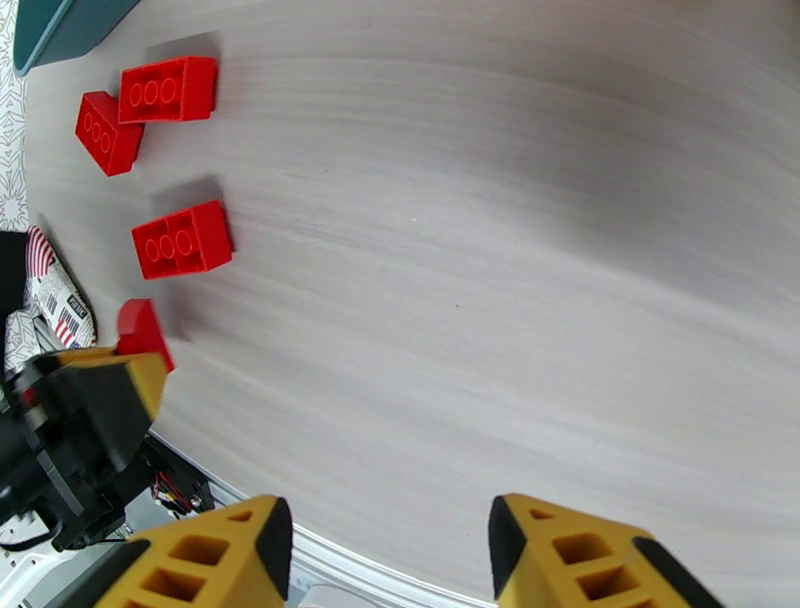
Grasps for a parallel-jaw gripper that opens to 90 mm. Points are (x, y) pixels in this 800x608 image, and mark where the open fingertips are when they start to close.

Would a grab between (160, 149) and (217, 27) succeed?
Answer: Yes

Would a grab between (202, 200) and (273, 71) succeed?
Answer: No

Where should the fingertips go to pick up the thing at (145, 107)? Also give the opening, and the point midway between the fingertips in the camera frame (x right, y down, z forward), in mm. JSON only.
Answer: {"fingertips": [[170, 139], [178, 43]], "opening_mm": 54, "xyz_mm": [-116, -114, 172]}

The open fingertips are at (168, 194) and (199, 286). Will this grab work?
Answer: Yes

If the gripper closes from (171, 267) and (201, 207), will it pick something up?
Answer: No

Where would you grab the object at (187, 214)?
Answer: [[175, 191], [198, 286]]

